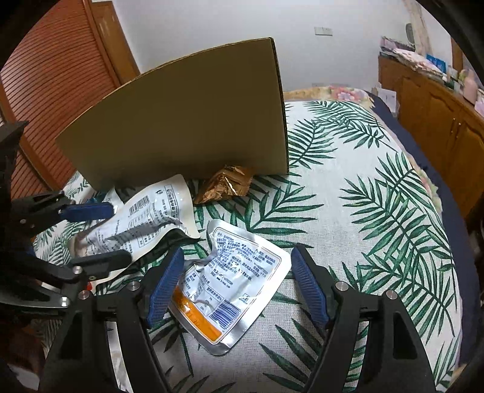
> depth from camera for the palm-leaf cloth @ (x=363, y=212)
approximately 12.7 cm
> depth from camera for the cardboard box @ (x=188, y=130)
approximately 14.6 cm
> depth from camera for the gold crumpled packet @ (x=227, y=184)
approximately 15.0 cm
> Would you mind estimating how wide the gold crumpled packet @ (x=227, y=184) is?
approximately 2.8 cm
